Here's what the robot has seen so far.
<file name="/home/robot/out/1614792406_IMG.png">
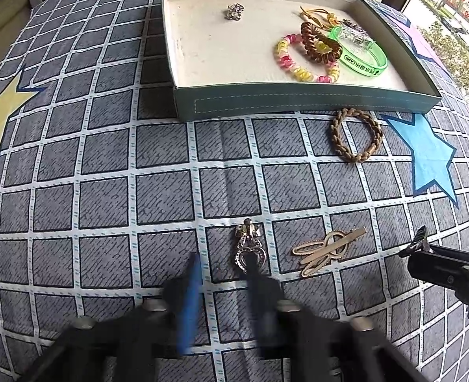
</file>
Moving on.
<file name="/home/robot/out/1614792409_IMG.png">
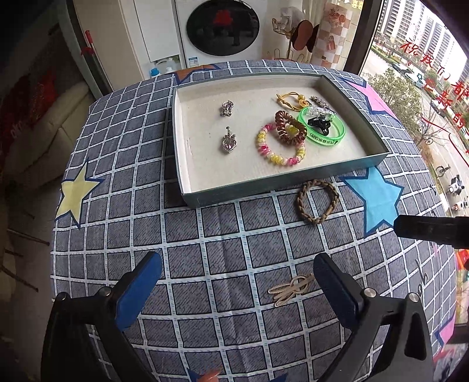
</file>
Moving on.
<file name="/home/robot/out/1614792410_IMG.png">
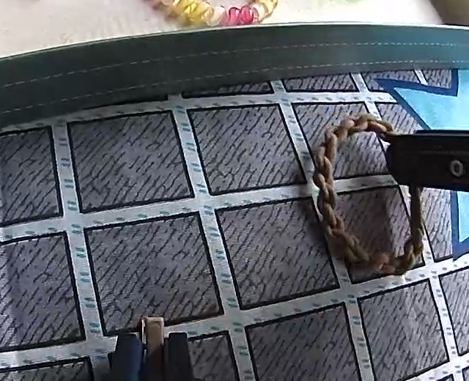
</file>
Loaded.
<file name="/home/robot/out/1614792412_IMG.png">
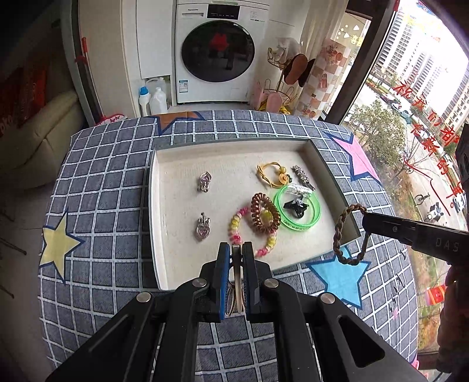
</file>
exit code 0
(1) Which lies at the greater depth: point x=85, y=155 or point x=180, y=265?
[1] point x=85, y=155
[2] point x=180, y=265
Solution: [1]
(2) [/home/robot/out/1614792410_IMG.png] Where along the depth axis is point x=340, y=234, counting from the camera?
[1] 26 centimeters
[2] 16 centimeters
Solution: [2]
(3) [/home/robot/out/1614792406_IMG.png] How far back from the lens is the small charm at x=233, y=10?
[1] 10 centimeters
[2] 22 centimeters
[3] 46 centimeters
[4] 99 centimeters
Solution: [2]
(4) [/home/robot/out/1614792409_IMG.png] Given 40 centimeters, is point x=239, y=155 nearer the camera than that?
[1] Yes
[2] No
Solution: [1]
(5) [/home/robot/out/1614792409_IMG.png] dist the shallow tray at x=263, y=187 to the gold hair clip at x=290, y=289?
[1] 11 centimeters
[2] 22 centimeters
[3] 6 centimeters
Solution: [1]
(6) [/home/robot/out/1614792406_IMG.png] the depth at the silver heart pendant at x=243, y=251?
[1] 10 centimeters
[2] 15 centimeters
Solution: [2]
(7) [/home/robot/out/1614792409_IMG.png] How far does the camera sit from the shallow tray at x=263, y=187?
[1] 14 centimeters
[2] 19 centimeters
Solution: [2]
